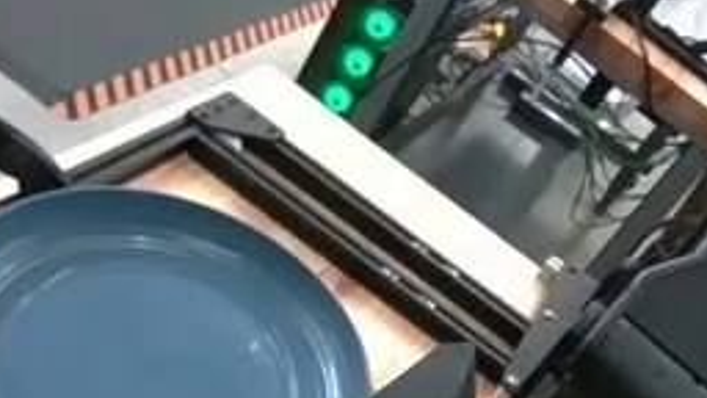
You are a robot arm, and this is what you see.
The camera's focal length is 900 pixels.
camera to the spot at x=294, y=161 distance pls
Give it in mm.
774 mm
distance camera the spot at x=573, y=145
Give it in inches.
113.4 in
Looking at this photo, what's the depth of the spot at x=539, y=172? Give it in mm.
2823 mm
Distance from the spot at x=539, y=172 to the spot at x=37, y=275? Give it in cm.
237.4 cm
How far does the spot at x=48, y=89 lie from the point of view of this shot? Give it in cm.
223.0 cm
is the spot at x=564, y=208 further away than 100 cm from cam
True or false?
true
